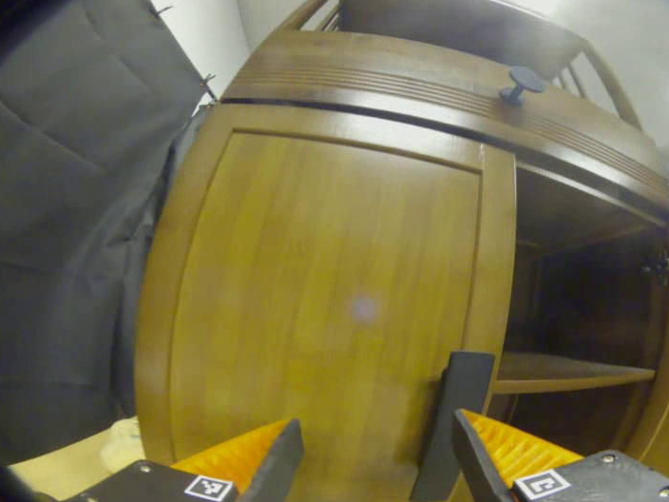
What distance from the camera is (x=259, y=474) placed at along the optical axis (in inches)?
2.87

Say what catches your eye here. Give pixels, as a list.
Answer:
- dark upright handle (468,382)
- wooden shoe cabinet (425,100)

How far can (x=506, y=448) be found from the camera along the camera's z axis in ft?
0.24

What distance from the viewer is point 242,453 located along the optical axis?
0.09 m

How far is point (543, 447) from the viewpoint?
66 millimetres

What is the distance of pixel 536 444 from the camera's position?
0.229ft

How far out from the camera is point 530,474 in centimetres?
5.2
